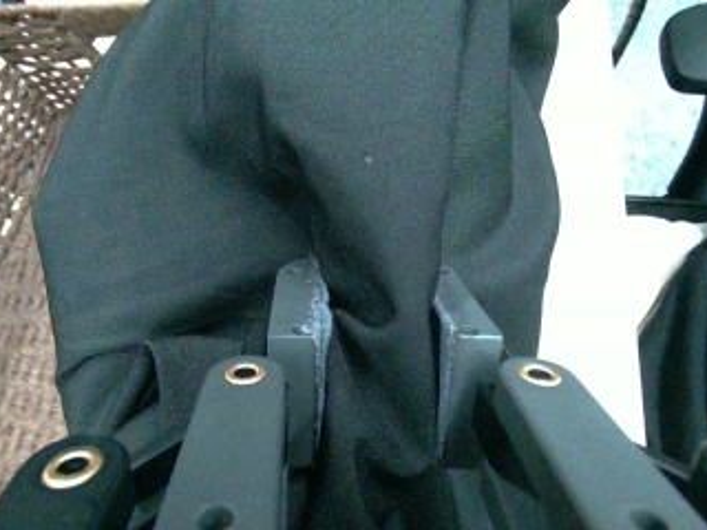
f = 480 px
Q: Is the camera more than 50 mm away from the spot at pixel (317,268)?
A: Yes
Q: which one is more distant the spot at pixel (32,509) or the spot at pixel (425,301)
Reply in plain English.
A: The spot at pixel (425,301).
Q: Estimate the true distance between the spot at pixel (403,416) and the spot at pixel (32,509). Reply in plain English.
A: Just about 57 mm.
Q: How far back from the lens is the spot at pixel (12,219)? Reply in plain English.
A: I'd estimate 390 mm.
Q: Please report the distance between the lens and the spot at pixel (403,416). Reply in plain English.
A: Estimated at 85 mm.
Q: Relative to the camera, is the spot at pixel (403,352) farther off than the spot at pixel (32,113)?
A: No
